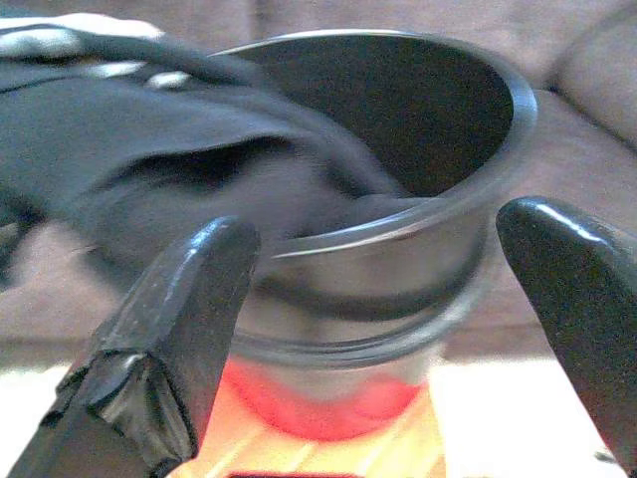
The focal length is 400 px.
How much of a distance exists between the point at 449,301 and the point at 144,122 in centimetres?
18.1

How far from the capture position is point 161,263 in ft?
0.23

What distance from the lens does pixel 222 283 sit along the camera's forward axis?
0.08 metres

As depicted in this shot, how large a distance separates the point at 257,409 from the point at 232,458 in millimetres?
47

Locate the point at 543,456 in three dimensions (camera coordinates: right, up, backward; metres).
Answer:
(0.389, -0.386, -0.707)

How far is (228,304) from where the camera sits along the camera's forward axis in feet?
0.28

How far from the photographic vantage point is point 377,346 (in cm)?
22.3

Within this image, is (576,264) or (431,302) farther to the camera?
(431,302)

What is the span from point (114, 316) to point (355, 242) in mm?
98

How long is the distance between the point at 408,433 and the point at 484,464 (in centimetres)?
43.9

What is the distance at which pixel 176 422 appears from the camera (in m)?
0.06

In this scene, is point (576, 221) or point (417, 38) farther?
point (417, 38)

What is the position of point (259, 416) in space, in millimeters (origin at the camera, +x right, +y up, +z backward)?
(-60, -180, -401)

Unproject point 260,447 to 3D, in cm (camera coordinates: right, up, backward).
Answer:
(-5.7, -20.2, -38.4)

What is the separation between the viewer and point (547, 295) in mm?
85

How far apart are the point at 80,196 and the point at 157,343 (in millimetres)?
76

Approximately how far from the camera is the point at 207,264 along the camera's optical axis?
0.07 meters

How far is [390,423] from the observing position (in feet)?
1.27

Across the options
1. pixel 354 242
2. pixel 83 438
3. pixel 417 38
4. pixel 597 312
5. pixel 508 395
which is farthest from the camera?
pixel 508 395

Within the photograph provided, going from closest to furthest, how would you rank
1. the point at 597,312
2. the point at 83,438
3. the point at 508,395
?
the point at 83,438 → the point at 597,312 → the point at 508,395

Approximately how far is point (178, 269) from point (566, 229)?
7.2 cm

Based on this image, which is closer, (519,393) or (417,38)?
(417,38)

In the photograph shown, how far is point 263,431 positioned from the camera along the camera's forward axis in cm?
39.4
